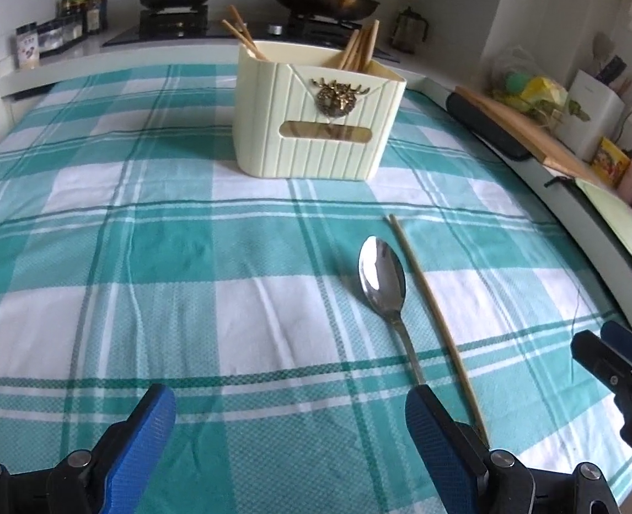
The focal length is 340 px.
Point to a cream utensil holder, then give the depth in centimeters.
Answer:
(316, 115), 30.8 centimeters

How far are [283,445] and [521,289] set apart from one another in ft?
0.954

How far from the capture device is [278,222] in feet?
0.981

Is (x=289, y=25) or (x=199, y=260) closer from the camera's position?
(x=199, y=260)

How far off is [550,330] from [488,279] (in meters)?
0.088

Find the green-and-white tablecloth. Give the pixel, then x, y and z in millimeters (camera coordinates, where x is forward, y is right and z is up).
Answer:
[126,319], at (199, -126, -39)

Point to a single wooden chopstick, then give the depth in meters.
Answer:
(437, 318), 0.258 meters

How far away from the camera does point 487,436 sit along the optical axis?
0.191 m

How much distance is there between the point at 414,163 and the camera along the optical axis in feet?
1.475

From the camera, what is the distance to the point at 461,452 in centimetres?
7.4

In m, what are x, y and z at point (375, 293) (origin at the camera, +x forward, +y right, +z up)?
(0.253, 0.045, -0.027)

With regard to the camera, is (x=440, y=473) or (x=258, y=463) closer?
(x=440, y=473)

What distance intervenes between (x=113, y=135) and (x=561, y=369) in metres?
0.575

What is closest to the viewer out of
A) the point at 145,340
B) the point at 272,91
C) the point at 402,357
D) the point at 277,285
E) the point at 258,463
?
the point at 258,463

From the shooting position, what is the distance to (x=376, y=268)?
259 millimetres

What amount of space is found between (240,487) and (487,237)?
0.360 metres

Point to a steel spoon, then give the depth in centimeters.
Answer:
(383, 279), 25.6 centimeters

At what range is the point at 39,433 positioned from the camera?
5.05 inches

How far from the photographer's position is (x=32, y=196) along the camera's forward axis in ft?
0.868

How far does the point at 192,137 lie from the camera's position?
38.6 cm

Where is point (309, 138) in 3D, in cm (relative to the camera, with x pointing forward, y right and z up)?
(32.8, -0.5, 11.9)
